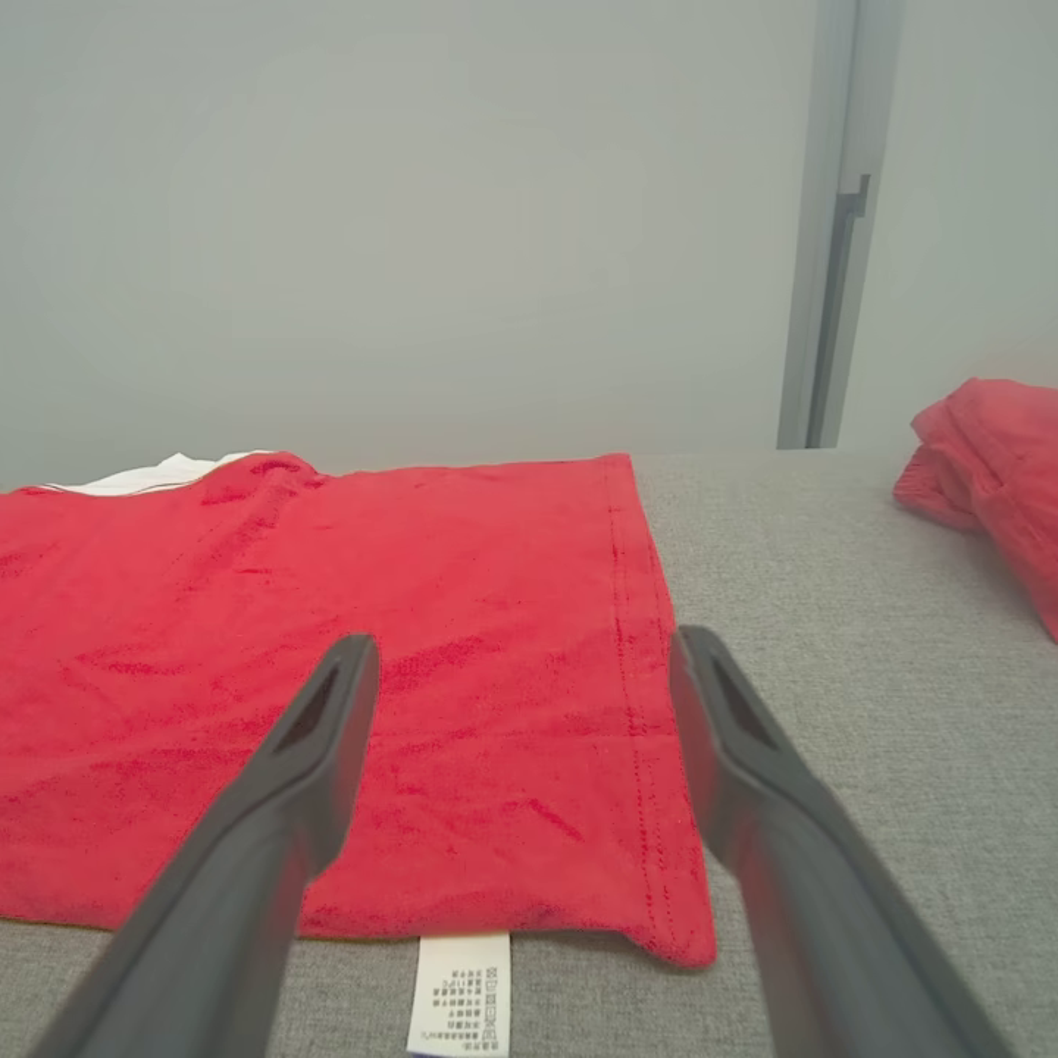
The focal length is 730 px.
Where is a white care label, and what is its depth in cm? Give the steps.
Location: (459, 1016)
Endpoints: (415, 995), (509, 995)
Apparent size = 509 - 415 = 94 px
True size ~ 2.4 cm
Distance = focal length * true size / apparent size = 730 * 2.4 / 94 = 18.6 cm
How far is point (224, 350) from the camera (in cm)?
78.4
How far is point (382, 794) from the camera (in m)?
0.234
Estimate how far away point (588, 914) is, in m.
0.192
